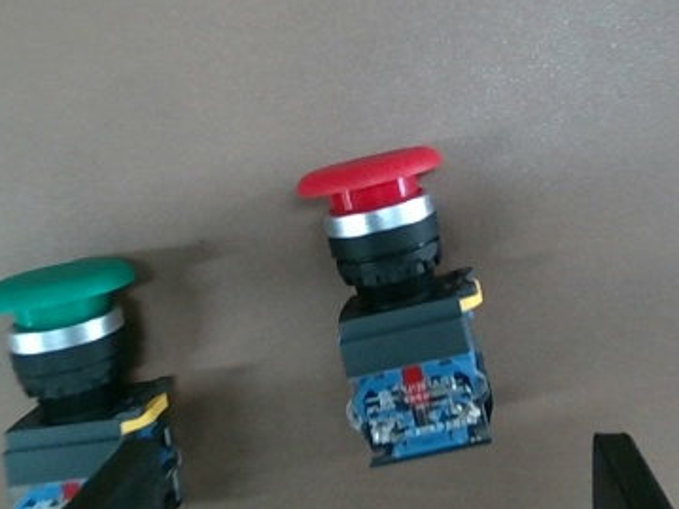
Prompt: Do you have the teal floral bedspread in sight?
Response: no

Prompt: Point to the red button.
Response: (394, 294)

